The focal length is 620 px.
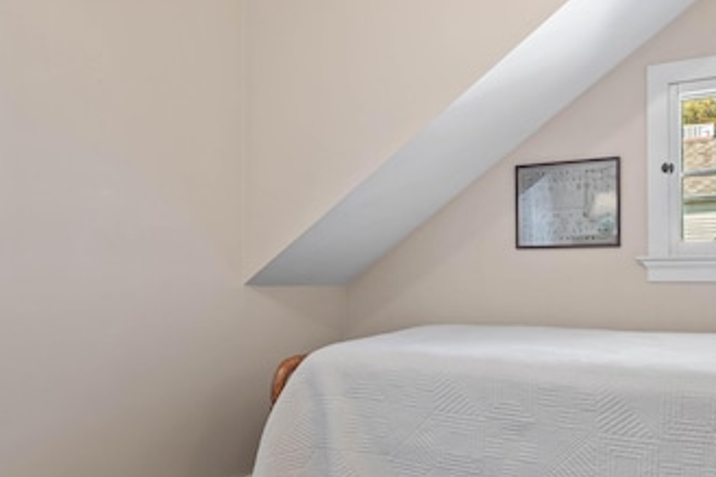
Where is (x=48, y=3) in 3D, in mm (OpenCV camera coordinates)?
(-891, -680, 2018)

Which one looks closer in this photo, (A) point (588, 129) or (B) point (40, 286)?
(B) point (40, 286)

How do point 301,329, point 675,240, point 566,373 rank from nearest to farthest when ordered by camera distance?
point 566,373 → point 675,240 → point 301,329

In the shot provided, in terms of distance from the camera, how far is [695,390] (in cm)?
131

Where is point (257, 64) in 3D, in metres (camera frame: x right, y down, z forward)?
(-0.39, -0.69, 2.64)

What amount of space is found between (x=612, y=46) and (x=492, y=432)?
1572 mm

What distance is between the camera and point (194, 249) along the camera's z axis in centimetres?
240

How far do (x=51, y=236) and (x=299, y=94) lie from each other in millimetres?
1031

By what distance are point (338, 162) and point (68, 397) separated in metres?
1.18

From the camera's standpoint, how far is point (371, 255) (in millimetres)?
2936

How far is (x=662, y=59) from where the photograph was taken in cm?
237

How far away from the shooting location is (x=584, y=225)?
8.20ft

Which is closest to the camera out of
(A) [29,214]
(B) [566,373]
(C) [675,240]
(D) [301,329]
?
(B) [566,373]

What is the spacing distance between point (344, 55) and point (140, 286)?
1.11m

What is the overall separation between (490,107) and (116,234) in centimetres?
136

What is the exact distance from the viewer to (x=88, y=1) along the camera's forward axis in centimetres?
212

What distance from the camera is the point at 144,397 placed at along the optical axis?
221 centimetres

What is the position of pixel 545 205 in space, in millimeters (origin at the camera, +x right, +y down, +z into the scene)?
(808, -135, 2601)

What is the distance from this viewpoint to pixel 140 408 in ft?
7.20

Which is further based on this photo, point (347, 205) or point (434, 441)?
point (347, 205)

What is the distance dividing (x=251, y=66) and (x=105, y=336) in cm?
122

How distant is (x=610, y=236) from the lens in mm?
2445

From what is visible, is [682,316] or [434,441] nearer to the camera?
[434,441]
